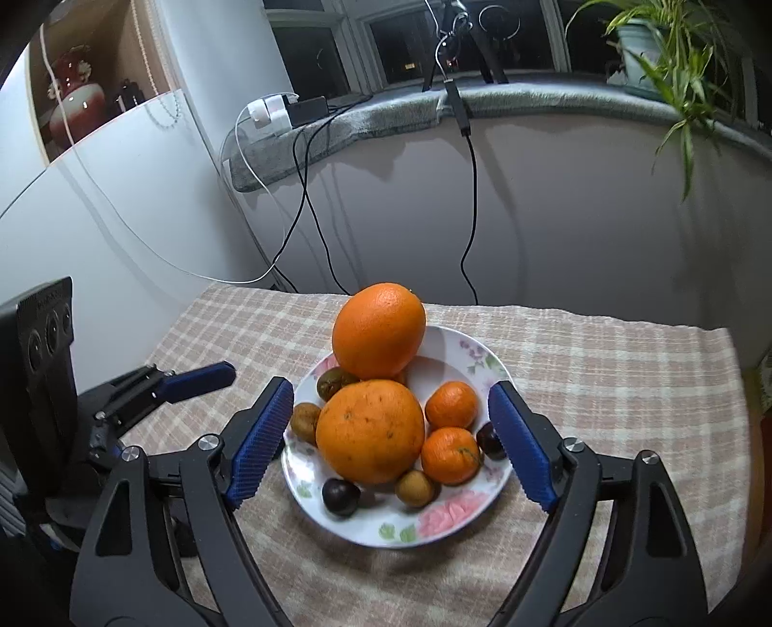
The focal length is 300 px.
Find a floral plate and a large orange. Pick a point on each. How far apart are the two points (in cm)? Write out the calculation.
Floral plate: at (448, 520), depth ≈ 13.6 cm
Large orange: at (379, 337), depth ≈ 19.3 cm
Gap across the image ≈ 11.1 cm
Depth gap = 19.3 - 13.6 = 5.7 cm
Straight-line distance = √(gap across the image² + depth gap²) = √(11.1² + 5.7²) = 12.5 cm
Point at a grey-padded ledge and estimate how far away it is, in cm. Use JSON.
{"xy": [386, 115], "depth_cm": 31.2}
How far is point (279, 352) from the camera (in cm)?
31.7
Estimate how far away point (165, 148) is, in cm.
37.1
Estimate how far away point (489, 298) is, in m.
0.47
